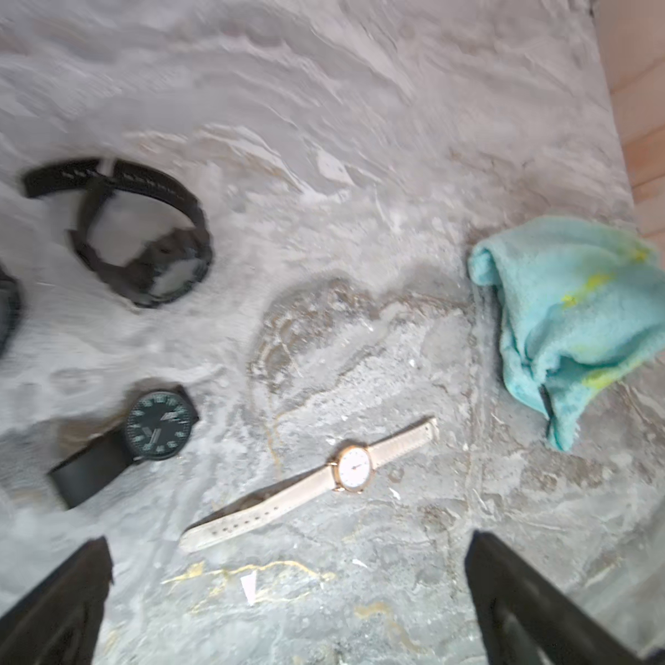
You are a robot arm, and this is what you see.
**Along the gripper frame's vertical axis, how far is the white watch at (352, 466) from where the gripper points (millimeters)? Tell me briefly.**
Move 114 millimeters down.

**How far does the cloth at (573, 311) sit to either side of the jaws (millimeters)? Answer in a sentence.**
For the fingers to line up with the cloth at (573, 311), the hand should shift 233 millimeters to the right.

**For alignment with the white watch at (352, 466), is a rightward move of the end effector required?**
Yes

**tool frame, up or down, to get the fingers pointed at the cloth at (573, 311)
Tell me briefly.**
It's down.

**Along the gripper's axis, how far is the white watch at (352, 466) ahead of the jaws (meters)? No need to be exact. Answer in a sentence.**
The remaining forward travel before the fingers are even with the white watch at (352, 466) is 0.14 meters.

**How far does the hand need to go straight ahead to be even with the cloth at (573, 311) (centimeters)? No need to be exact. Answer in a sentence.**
In the gripper's forward direction, the gap from the tips to the cloth at (573, 311) measures 22 centimeters.

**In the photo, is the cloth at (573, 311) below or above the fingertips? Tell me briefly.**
In the photo, the cloth at (573, 311) is above the fingertips.

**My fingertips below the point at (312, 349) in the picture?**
Yes.

